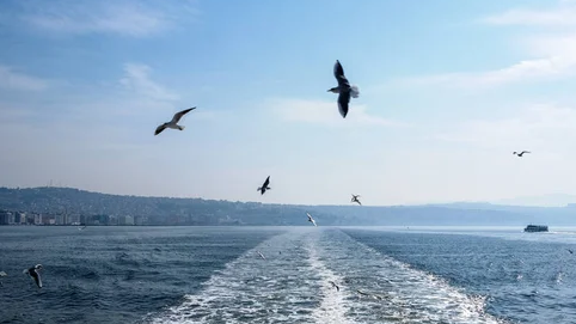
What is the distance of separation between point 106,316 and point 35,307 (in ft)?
16.4

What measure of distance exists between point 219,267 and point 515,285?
1045 inches

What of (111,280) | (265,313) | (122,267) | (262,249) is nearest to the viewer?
(265,313)

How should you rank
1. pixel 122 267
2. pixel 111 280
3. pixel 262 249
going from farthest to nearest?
pixel 262 249 > pixel 122 267 > pixel 111 280

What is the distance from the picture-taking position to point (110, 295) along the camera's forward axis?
33.1 m

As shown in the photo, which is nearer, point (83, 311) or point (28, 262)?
point (83, 311)

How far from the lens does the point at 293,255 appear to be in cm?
6567

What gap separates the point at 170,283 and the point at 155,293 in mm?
4746

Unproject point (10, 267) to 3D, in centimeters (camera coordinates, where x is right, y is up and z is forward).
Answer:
(-2715, -1029, 5169)

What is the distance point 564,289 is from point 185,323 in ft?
102

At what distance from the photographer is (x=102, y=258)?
61.9 meters

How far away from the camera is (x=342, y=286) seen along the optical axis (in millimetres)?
35272

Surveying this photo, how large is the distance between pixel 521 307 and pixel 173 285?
23.2 metres

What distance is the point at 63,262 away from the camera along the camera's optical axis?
56.9 m

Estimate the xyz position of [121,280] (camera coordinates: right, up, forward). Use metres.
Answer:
(-13.08, -9.30, 41.31)

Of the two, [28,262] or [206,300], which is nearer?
[206,300]

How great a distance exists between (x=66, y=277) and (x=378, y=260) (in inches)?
1330

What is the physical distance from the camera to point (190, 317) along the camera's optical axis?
25.4 metres

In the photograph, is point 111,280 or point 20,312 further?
point 111,280

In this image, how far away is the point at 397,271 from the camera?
4746 centimetres

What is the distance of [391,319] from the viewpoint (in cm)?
2408

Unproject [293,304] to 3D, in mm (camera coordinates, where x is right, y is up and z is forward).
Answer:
(293, -7629, 27979)

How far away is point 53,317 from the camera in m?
25.7
